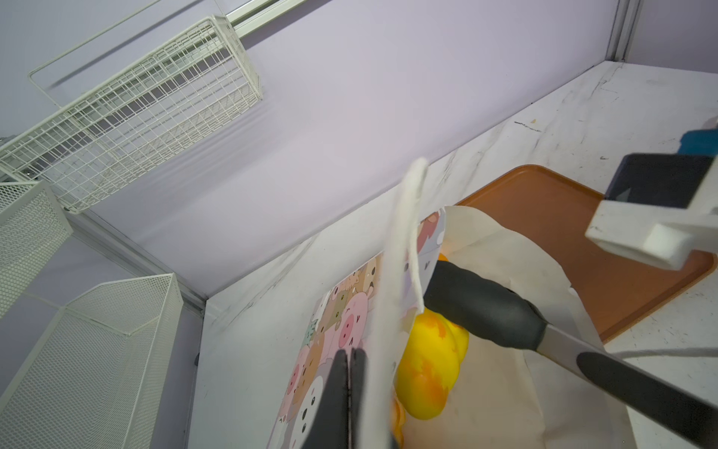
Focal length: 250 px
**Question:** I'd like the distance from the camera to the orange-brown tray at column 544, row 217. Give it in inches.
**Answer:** Roughly 16.0 inches.

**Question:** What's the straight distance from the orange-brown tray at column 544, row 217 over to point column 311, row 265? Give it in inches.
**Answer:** Roughly 17.0 inches.

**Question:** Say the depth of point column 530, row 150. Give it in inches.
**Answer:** Roughly 20.3 inches.

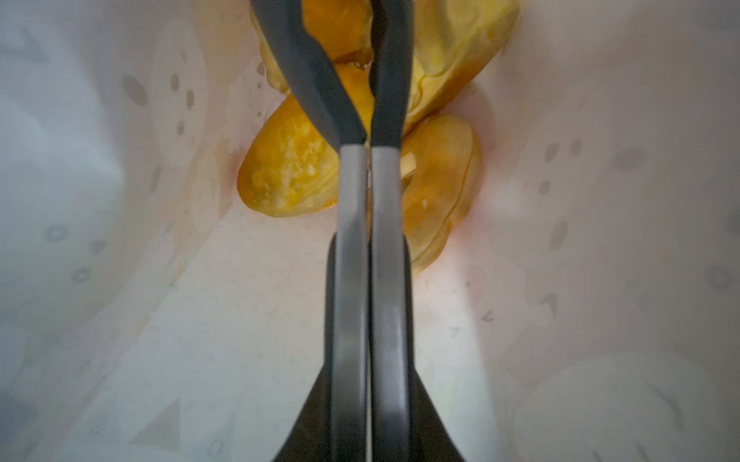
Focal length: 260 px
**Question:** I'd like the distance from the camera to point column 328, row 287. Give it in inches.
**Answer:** Roughly 2.6 inches.

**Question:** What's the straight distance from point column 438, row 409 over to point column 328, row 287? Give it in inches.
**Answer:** Roughly 8.6 inches.

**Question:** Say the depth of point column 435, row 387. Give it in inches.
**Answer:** Roughly 8.9 inches.

